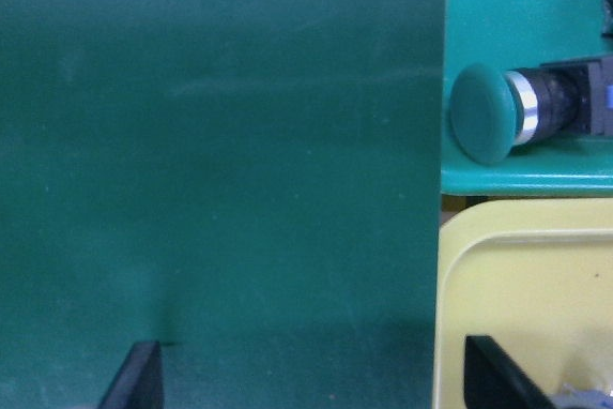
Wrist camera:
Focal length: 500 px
Query: Self-check: in my camera frame, up or down to aim at the green cap at (483, 110)?
Result: up
Query: What is the distance between the camera and the green cap at (483, 110)? Round it.
Result: 7in
Query: Must the jaws be moved left so they line up with the green cap at (483, 110)?
Result: no
